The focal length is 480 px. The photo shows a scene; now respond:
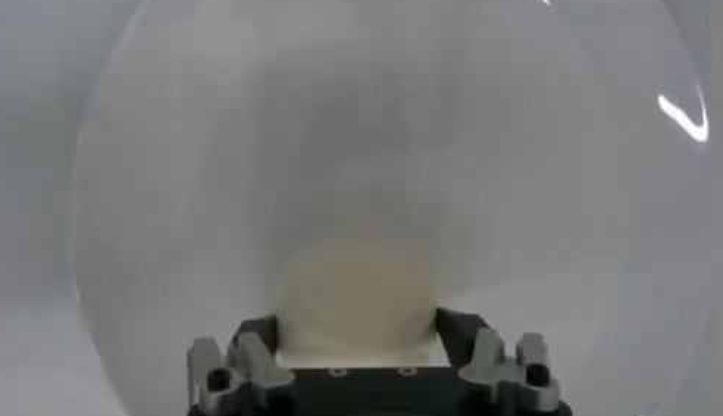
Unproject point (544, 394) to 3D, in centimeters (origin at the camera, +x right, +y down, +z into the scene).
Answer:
(5.4, 5.5, 14.3)

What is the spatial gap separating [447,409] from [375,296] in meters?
0.093

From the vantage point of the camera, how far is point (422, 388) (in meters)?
0.149

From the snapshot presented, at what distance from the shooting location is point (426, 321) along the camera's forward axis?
232 millimetres

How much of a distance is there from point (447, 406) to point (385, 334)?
0.087 m

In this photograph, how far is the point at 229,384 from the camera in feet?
0.459

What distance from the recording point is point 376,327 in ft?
0.750

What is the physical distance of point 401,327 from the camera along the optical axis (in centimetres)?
23.0

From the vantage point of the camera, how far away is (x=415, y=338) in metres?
0.229

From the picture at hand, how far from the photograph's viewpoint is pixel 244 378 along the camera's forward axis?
145mm

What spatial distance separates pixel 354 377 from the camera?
0.507 feet

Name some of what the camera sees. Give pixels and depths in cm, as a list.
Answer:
- held baozi [350,290]: 23.0 cm

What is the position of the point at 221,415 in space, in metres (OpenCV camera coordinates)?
(-0.039, 0.057, 0.132)
